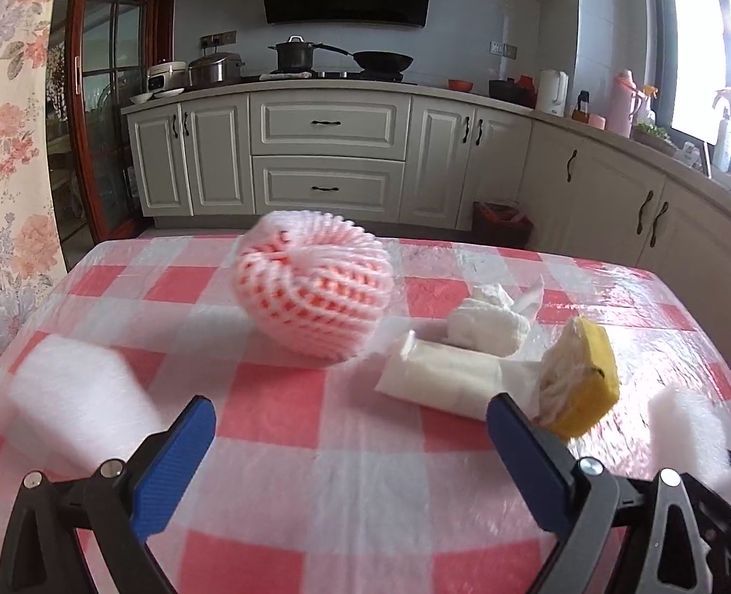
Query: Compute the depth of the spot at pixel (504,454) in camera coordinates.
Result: 0.3 ft
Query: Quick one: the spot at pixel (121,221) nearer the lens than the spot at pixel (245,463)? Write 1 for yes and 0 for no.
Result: 0
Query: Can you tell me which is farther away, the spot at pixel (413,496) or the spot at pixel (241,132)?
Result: the spot at pixel (241,132)
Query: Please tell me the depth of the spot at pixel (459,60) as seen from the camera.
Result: 5.0 ft
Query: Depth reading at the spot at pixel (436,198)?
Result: 5.0 ft
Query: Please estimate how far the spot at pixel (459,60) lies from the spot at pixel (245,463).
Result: 6.9 ft
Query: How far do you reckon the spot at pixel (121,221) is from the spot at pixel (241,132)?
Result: 3.4 ft
